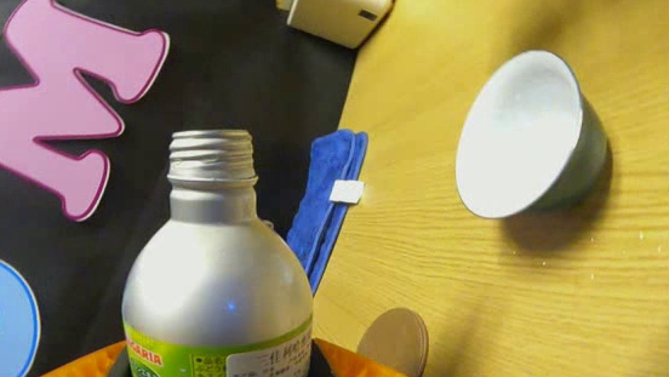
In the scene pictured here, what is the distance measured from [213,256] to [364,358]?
68mm

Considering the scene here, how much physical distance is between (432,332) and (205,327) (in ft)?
0.62

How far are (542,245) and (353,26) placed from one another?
1.886 ft

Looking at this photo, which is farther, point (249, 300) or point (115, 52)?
point (115, 52)

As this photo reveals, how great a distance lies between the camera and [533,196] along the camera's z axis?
0.459 feet

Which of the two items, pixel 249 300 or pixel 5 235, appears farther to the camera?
pixel 5 235

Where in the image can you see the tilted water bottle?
(217, 306)

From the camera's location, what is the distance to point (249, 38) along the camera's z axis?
0.63 meters

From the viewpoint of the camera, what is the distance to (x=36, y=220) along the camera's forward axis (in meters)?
0.45

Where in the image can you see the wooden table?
[573, 293]

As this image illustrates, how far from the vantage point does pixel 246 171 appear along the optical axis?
4.27 inches

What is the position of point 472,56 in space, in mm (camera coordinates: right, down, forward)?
(136, -134, 334)

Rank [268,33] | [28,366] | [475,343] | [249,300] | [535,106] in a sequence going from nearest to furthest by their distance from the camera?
[249,300] → [535,106] → [475,343] → [28,366] → [268,33]

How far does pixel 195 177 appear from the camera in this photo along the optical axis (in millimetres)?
101

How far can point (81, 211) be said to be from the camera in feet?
1.59

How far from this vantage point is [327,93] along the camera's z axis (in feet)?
2.25

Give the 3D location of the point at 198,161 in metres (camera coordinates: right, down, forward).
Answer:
(-0.037, -0.008, 0.102)

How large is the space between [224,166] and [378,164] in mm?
378

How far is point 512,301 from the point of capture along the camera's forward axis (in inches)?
7.25
